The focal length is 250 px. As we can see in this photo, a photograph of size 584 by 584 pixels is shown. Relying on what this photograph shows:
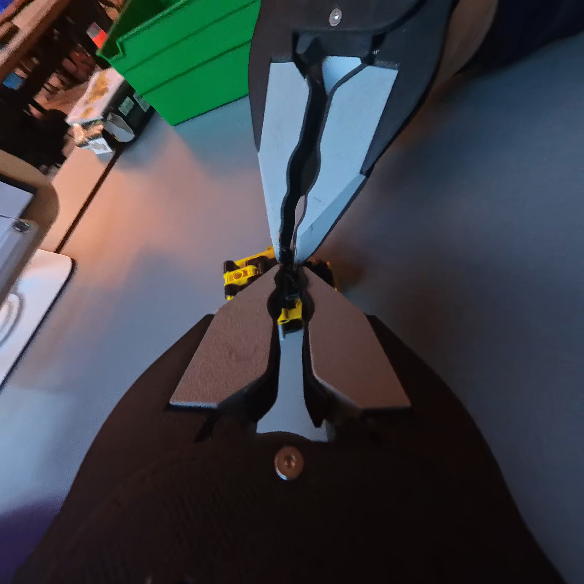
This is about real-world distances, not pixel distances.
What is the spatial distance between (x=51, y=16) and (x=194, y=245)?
6.195ft

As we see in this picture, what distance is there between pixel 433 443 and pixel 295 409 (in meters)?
0.121

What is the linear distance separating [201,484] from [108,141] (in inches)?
20.24

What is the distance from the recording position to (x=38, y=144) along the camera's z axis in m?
1.545

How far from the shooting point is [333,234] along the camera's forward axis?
206 mm

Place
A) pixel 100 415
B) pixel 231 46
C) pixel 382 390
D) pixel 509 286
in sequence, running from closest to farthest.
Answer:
1. pixel 382 390
2. pixel 509 286
3. pixel 100 415
4. pixel 231 46

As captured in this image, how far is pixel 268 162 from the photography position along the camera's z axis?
0.446 ft

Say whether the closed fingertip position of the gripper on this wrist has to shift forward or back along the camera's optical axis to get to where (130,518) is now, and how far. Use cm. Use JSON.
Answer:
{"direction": "back", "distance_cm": 11.0}

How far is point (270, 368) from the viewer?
7.4 centimetres

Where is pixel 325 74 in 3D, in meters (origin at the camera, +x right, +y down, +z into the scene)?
(0.017, -0.114, 0.128)

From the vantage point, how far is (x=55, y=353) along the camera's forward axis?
0.895 ft

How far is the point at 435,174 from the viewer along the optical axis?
0.194 m

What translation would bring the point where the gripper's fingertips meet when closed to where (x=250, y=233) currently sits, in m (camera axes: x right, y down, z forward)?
(-0.040, -0.043, 0.088)

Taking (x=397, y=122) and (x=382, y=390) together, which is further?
(x=397, y=122)

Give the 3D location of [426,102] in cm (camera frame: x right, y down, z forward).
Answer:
(12.4, -17.4, 22.5)

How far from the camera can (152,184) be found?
33.7cm

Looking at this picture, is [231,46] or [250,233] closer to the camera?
[250,233]

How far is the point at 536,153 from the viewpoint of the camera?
173 mm

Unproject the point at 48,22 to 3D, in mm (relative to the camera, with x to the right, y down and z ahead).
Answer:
(-1167, -1291, 1174)

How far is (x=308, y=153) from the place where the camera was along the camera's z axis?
0.141 meters

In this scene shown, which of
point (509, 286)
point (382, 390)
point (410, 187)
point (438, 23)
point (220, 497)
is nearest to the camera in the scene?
point (220, 497)

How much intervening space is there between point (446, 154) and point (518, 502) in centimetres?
22.6

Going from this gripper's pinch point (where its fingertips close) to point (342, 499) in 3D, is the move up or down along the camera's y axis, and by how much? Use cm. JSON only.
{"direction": "down", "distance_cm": 5.3}

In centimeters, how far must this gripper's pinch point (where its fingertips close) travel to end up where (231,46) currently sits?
30.4

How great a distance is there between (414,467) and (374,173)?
222mm

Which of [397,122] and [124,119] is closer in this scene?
[397,122]

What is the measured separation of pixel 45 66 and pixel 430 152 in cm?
201.3
